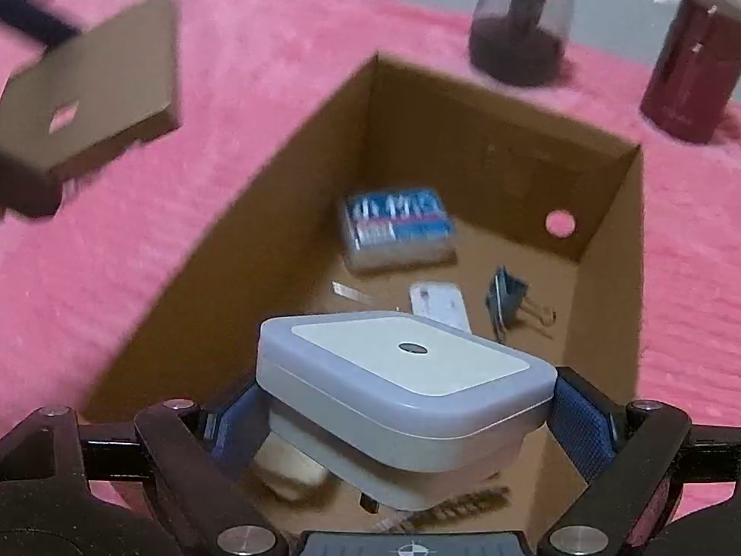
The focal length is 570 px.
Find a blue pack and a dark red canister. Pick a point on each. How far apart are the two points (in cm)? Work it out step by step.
Blue pack: pixel (399, 229), depth ~ 41.9 cm
Dark red canister: pixel (698, 62), depth ~ 61.3 cm
Offset across the image ~ 41.8 cm
Depth offset = 61.3 - 41.9 = 19.4 cm
Straight-line distance = sqrt(offset across the image**2 + depth offset**2) = sqrt(41.8**2 + 19.4**2) = 46.1 cm
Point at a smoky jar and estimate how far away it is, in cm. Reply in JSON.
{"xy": [524, 20], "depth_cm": 64.2}
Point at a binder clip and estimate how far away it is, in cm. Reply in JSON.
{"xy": [509, 305], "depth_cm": 39.5}
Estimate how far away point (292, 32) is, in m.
0.69
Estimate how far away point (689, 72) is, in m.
0.62
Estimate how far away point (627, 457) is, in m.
0.08
